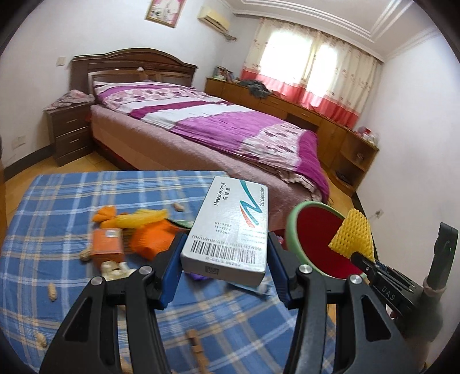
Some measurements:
the medicine box depth estimate - 11.1 centimeters
gripper opening for the medicine box - 4.8 centimeters
